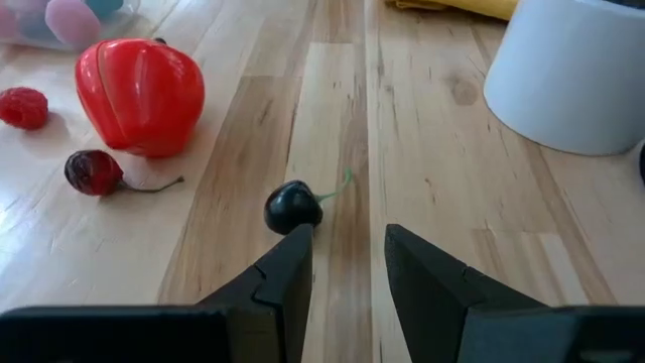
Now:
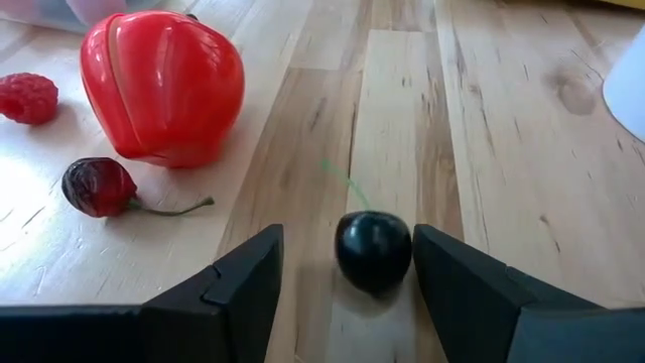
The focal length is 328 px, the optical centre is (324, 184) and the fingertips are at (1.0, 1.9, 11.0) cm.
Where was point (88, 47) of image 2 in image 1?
[81, 67]
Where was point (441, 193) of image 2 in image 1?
[356, 165]
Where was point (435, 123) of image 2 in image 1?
[356, 116]
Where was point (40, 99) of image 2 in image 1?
[35, 108]
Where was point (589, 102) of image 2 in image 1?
[472, 95]
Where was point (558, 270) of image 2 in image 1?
[433, 216]
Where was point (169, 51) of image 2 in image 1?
[144, 68]
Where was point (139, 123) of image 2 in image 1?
[124, 122]
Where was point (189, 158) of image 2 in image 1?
[163, 148]
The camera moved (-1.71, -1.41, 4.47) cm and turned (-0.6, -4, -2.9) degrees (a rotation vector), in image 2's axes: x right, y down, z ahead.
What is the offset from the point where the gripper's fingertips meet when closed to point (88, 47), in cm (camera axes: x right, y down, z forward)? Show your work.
Match in image 1: (81, 67)
Lens distortion: small
Without the rotation = (81, 67) rotated by (0.6, 4, 2.9) degrees = (120, 58)
Disparity in x = 120 − 88 = 32 px
Pixels from centre = 120 − 324 = -204 px
Depth = (focal length × move right − pixels from centre × move ahead) ÷ disparity = (328 × (-1.71) − (-204) × 4.47) ÷ 32 = (-560.88 − (-911.88)) ÷ 32 = 351 ÷ 32 = 11.0 cm
Right of the camera ≈ -8.1 cm
Down from the camera ≈ -4.6 cm
Offset = (right, down, depth) − fingertips = (-8.1, -4.6, 11.0) − (1.0, 1.9, 11.0) = (-9.1, -6.5, 0.0) cm
If I closed now, would that point be between the fingertips? no
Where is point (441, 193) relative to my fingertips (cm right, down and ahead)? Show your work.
Match in image 1: (356, 165)
Lens distortion: small
Without the rotation = (356, 165) rotated by (0.6, 4, 2.9) degrees = (380, 164)
Disparity in x = 380 − 441 = -61 px
Pixels from centre = 380 − 324 = 56 px
Depth = (focal length × move right − pixels from centre × move ahead) ÷ disparity = (328 × (-1.71) − 56 × 4.47) ÷ (-61) = (-560.88 − 250.32) ÷ (-61) = -811.2 ÷ (-61) = 13.3 cm
Right of the camera = (x − centre x) × depth ÷ focal length = (441 − 324) × 13.3 ÷ 328 = 4.7 cm
Down from the camera = (y − centre y) × depth ÷ focal length = (193 − 184) × 13.3 ÷ 328 = 0.4 cm
Offset = (right, down, depth) − fingertips = (4.7, 0.4, 13.3) − (1.0, 1.9, 11.0) = (3.7, -1.5, 2.3) cm
If I closed now, would that point be between the fingertips? no
